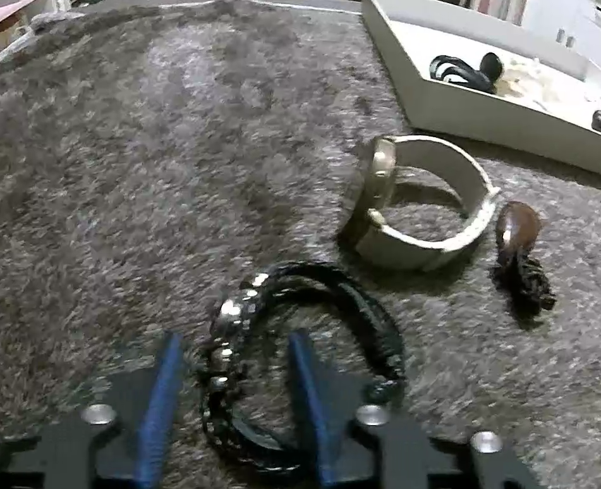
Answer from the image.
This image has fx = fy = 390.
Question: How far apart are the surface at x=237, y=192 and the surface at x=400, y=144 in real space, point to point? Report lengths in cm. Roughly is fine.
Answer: The distance is about 8 centimetres.

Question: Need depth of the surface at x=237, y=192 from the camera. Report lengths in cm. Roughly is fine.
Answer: Approximately 17 centimetres.

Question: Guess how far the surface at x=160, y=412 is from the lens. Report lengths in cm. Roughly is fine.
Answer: 8 centimetres from the camera.

